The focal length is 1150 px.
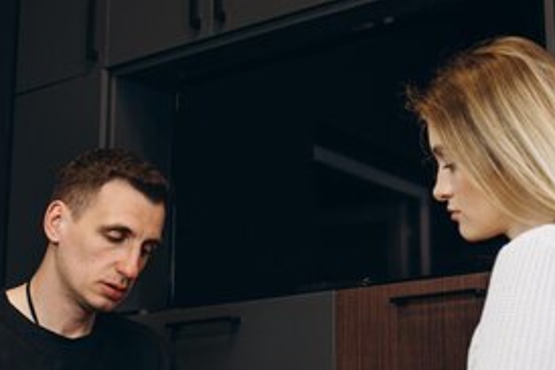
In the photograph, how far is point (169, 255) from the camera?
285cm

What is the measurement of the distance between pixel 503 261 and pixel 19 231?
1.98m

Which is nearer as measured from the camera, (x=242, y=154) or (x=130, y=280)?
(x=130, y=280)

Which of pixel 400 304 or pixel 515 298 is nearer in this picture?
pixel 515 298

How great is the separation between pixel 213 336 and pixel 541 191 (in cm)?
129

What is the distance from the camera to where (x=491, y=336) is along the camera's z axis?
3.77 feet

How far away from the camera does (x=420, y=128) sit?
240 centimetres

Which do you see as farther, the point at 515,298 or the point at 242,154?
the point at 242,154

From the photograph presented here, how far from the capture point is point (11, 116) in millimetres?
3069

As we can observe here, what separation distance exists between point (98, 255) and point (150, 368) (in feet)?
0.80

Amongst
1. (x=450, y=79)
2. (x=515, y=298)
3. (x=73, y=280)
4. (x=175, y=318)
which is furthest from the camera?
(x=175, y=318)

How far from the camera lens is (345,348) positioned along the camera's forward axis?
225 centimetres

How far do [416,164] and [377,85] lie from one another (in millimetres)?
213

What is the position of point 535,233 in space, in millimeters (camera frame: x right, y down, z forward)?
(271, 51, 1189)

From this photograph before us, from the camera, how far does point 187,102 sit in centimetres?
294

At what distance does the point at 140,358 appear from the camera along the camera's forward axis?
2169 mm

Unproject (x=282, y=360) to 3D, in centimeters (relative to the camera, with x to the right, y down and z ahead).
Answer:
(1, 36, 236)

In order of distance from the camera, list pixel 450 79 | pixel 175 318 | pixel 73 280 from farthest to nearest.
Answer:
pixel 175 318
pixel 73 280
pixel 450 79

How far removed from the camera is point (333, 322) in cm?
228

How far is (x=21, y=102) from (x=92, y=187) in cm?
94

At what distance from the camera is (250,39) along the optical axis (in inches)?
103

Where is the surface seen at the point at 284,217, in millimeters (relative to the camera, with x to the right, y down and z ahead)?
(17, 74, 2623)

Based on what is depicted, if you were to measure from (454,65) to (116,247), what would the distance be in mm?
896
